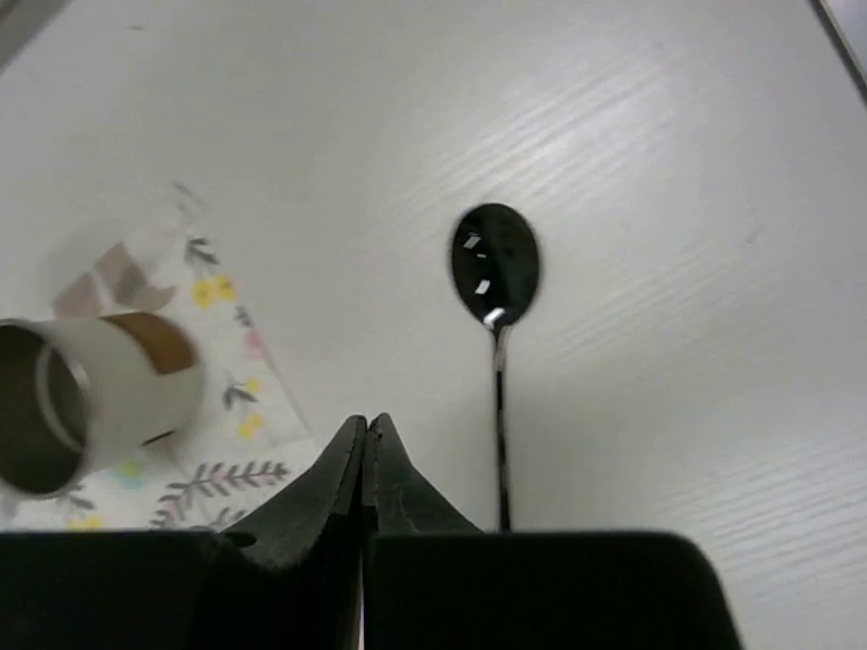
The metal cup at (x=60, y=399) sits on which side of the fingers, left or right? left
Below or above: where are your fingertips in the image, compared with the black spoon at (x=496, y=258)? below
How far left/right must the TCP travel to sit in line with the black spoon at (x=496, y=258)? 4.8 cm to the right
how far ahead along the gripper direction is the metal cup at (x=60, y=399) 8.7 cm
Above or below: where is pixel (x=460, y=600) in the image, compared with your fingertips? below
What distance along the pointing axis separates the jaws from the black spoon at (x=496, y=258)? 10.2 cm
